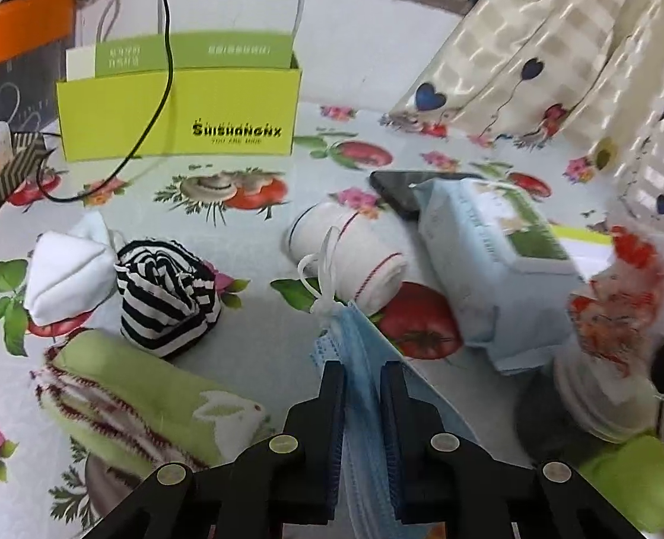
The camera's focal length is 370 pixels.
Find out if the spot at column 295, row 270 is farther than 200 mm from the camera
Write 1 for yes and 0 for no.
1
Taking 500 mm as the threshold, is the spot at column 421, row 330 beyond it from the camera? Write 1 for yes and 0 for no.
0
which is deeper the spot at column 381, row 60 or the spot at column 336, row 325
spot at column 381, row 60
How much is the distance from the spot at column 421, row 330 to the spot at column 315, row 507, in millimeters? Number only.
174
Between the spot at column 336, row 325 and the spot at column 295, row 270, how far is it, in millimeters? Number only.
130
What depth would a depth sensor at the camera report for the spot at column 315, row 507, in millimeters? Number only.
63
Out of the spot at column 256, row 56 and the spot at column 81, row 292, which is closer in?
spot at column 81, row 292
